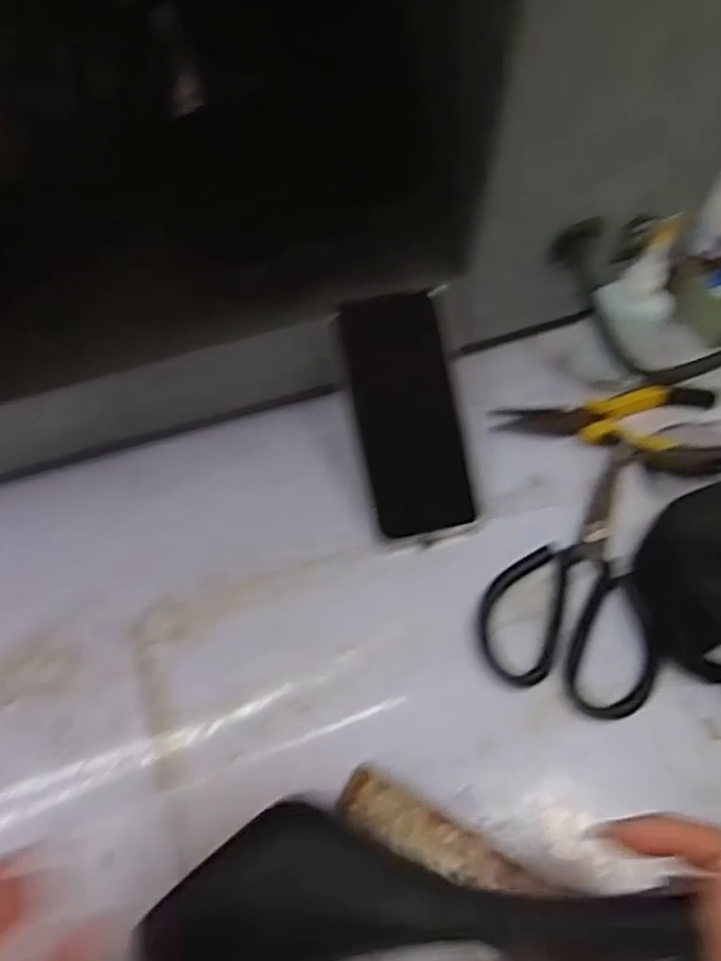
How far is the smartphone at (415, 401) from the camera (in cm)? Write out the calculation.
Edge pixels: (382, 295), (431, 536)
True size across the view ≈ 16.1 cm
Size in pixels = √((431 - 382)² + (536 - 295)²) = 246 px
Focal length ≈ 690 px
Distance from the camera = focal length × true size / size in pixels = 690 × 16.1 / 246 = 45.2 cm
